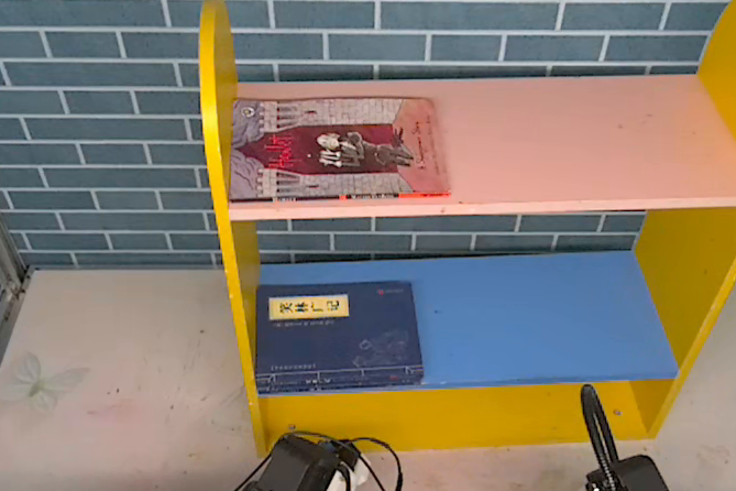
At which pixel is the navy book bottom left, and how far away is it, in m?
(342, 334), 0.947 m
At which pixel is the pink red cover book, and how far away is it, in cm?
(342, 146), 76.7 cm
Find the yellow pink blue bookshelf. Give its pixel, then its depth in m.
(706, 142), 0.790 m
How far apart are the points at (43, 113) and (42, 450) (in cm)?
44.6
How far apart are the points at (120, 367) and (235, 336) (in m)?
0.353
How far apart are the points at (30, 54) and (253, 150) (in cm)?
45.0
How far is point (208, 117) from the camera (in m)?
0.666
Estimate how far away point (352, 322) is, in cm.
95.3
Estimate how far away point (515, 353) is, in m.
0.949
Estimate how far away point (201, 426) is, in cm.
106.8
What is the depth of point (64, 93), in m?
1.055
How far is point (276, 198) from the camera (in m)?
0.720
